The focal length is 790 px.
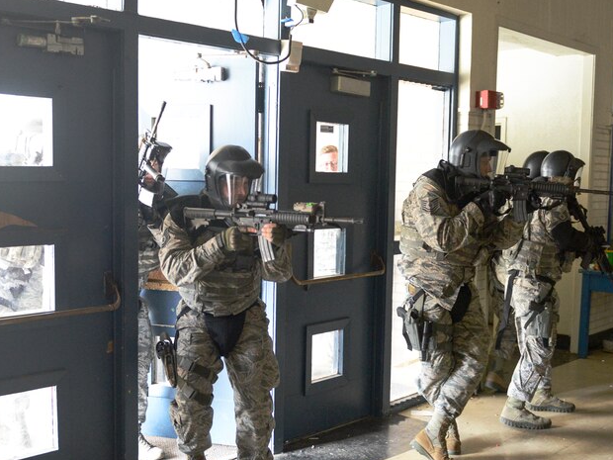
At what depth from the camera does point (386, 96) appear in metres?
5.08

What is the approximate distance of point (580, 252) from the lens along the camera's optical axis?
17.2 ft

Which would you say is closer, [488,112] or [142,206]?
[142,206]

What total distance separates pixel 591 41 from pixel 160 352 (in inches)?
210

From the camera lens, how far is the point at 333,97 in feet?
15.4

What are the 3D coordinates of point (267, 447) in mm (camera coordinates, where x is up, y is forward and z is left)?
(-1026, 3689, 184)

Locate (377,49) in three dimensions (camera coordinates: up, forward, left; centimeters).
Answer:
(114, 506, -45)

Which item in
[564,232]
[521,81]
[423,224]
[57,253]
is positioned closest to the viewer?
[57,253]

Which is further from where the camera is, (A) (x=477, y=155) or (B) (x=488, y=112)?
(B) (x=488, y=112)

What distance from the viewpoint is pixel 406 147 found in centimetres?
542

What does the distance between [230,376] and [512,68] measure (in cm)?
519

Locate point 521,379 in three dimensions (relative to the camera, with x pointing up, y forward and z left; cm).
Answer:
(-96, 510, -139)

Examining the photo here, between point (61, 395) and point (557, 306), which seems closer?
point (61, 395)

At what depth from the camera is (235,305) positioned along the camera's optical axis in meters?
3.62

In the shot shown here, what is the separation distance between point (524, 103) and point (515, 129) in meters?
0.25

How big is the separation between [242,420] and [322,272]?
4.35ft

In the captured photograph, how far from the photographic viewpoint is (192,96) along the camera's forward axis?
4489 millimetres

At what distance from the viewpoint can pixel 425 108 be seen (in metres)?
5.61

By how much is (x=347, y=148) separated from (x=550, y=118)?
131 inches

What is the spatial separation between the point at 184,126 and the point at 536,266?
95.9 inches

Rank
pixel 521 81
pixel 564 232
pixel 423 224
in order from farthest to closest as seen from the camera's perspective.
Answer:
pixel 521 81 → pixel 564 232 → pixel 423 224

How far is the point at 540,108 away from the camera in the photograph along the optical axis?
24.5 feet

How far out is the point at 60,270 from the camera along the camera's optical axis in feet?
11.1
